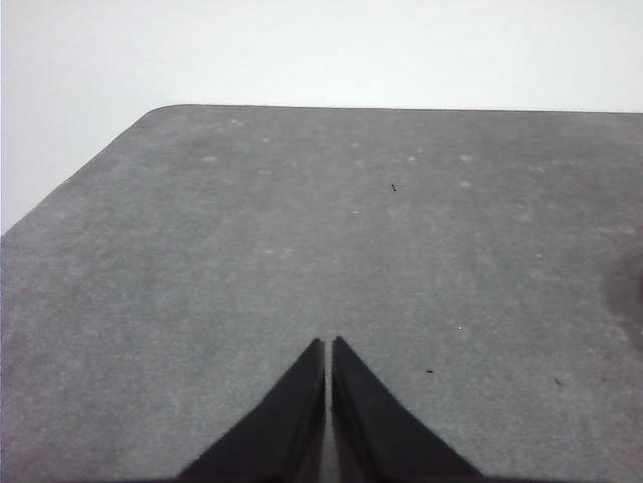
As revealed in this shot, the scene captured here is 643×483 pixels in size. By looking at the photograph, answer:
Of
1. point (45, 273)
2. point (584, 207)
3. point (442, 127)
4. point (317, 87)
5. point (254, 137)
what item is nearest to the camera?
point (45, 273)

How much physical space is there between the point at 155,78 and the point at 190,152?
8.08 inches

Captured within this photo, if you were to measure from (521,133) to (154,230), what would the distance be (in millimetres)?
479

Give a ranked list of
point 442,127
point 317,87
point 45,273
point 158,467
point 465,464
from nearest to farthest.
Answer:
point 465,464
point 158,467
point 45,273
point 442,127
point 317,87

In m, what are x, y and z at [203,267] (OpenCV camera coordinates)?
(-0.096, 0.019, 0.350)

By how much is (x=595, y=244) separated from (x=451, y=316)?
16.8cm

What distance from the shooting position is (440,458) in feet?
0.23

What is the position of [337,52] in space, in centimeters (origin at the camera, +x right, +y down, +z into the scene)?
(1.1, -26.9, 65.0)

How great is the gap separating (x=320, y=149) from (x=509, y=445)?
40.3 centimetres

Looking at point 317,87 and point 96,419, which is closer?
point 96,419

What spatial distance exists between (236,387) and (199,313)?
0.232 feet

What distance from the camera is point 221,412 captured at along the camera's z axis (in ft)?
0.80

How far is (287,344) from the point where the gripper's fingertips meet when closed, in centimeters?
16.7

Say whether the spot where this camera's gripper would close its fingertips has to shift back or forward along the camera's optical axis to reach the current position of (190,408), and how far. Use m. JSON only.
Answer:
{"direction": "forward", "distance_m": 0.122}

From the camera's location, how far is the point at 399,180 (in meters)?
0.48

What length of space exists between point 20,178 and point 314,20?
0.54 meters

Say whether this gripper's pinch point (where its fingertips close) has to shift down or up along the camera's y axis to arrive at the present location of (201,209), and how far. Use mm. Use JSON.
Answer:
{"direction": "up", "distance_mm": 60}

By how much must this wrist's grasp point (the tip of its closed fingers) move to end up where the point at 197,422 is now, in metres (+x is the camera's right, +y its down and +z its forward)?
(-0.069, 0.064, 0.115)

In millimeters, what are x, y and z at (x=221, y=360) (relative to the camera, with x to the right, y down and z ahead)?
(-64, 71, 273)

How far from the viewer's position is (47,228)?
39.4cm

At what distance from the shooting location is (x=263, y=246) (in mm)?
376

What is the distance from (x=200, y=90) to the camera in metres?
0.68

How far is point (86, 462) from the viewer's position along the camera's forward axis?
0.22m

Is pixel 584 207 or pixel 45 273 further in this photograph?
pixel 584 207

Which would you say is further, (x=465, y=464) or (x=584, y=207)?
(x=584, y=207)

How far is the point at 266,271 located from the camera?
1.142 feet

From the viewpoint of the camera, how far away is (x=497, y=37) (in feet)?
2.09
